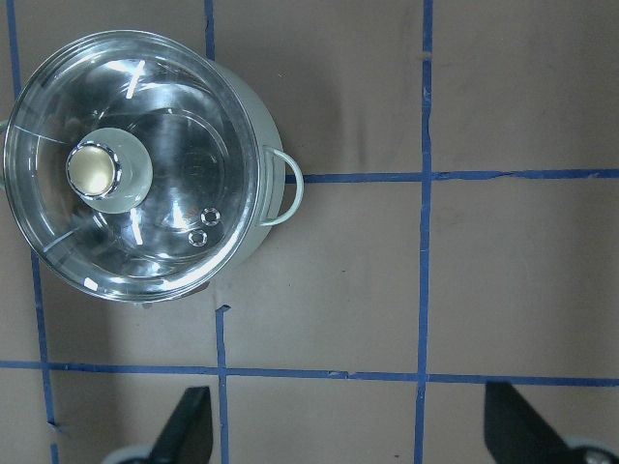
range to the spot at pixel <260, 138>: 40.2 centimetres
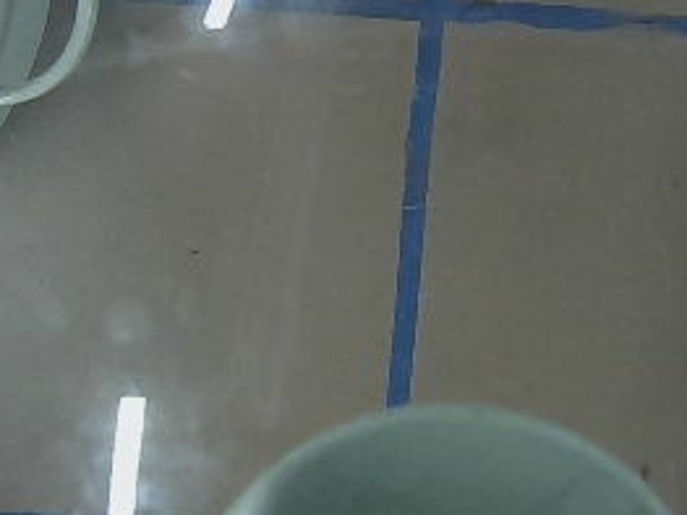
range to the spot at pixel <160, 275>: 51.6 centimetres
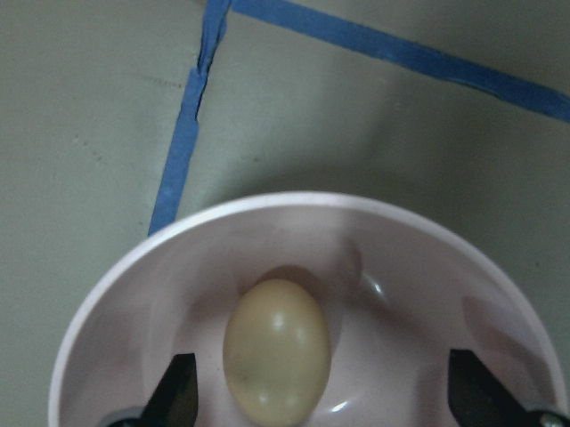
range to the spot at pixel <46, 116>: 17.2 centimetres
